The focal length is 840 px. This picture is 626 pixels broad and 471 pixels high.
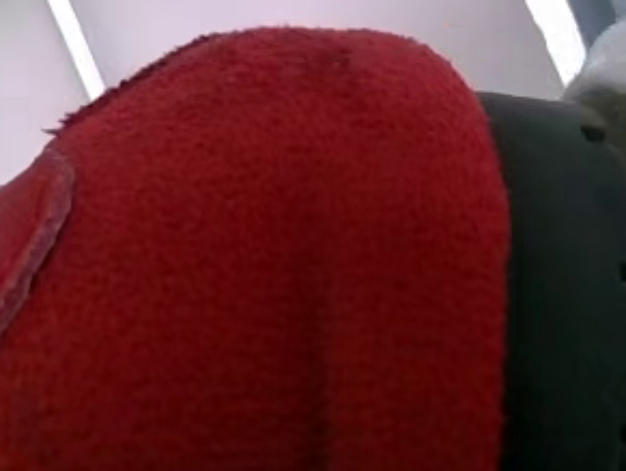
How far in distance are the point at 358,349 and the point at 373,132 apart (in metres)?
0.018

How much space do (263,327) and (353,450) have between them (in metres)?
0.012

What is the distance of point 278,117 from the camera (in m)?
0.066

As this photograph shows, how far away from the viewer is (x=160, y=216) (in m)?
0.067

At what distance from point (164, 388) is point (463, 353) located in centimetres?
2.5

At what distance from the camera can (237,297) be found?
0.067 meters

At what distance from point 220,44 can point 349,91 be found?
0.013 meters

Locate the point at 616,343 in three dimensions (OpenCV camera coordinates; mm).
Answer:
(29, 10, 83)

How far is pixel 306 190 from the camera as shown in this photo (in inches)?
2.58

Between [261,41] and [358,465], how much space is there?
36 mm

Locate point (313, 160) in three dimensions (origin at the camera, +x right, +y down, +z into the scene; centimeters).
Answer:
(0.0, -0.6, 6.5)

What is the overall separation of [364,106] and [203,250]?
0.017m

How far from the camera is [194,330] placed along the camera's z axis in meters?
0.067

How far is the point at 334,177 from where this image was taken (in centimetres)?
6.5

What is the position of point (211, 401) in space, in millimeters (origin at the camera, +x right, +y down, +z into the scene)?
(-8, 13, 67)

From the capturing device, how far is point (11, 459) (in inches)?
2.68

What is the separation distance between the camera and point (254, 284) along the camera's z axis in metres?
0.067

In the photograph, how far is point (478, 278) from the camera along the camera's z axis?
7.0 cm
